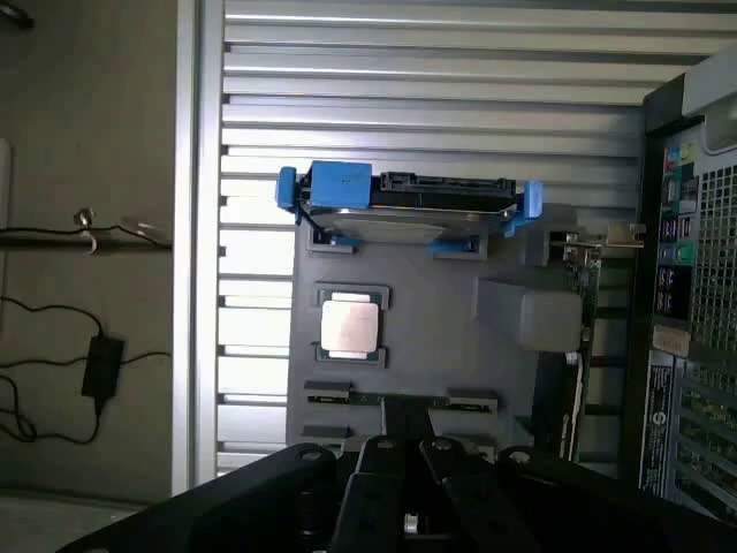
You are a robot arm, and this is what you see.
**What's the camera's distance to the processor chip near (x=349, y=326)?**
34.0 centimetres

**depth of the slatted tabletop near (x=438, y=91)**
35.7 centimetres

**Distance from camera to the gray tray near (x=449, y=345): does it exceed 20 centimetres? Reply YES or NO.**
YES

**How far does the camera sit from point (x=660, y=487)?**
34.4 centimetres

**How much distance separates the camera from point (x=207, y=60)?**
36.1 centimetres

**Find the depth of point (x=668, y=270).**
32.1 centimetres

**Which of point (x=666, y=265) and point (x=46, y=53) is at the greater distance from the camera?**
point (x=46, y=53)

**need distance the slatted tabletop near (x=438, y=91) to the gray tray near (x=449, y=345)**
20.0 centimetres

